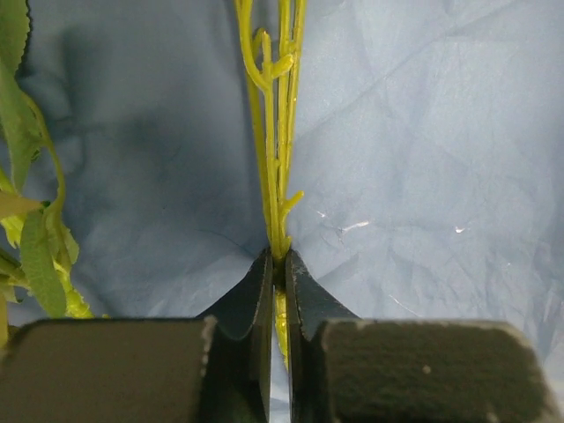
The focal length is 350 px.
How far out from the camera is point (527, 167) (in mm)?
144

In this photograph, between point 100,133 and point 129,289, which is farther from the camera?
point 129,289

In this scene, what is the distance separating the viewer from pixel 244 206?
0.14 m

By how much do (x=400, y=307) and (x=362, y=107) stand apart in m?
0.10

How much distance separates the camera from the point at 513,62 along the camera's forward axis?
126 millimetres

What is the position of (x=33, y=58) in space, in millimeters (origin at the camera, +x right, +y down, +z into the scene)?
(-82, -52, 111)

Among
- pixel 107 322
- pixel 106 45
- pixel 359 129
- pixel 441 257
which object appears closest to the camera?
pixel 107 322

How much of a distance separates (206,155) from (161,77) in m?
0.03

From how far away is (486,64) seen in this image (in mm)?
126

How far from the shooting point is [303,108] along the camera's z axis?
0.13 m

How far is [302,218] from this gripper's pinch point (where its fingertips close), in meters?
0.02

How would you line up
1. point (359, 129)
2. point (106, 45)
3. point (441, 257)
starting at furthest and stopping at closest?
point (441, 257) > point (359, 129) > point (106, 45)

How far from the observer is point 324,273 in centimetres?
15.9

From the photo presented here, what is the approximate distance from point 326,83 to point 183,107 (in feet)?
0.17

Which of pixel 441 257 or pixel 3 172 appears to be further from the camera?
pixel 441 257

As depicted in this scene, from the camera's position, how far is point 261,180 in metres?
0.13

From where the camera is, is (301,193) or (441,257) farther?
(441,257)

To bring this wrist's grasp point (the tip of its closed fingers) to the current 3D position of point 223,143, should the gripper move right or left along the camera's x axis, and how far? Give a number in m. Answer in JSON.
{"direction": "left", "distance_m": 0.021}

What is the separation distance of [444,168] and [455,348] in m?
0.12

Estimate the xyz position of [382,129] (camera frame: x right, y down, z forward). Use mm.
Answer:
(38, -34, 133)

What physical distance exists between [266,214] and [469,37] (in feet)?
0.32

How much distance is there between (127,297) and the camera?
15.2 cm

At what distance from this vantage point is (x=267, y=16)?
113 mm

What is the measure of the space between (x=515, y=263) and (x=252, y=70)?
0.15m

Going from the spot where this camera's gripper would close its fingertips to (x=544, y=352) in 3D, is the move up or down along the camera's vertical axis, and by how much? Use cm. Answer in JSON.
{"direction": "down", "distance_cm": 6.0}

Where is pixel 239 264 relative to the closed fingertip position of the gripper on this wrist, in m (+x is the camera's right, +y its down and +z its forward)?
(-0.018, 0.004, 0.002)

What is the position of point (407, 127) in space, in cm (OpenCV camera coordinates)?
(4.8, -3.5, 13.3)
